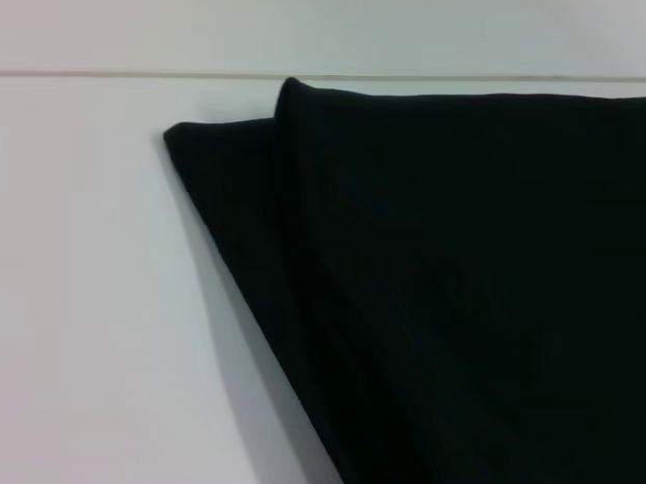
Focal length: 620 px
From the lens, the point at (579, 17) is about 19.8 inches away.
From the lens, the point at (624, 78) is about 18.3 inches away.
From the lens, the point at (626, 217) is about 13.7 inches away.
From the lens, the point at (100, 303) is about 8.8 inches away.
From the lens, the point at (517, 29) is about 17.9 inches away.
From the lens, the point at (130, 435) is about 7.8 inches away.
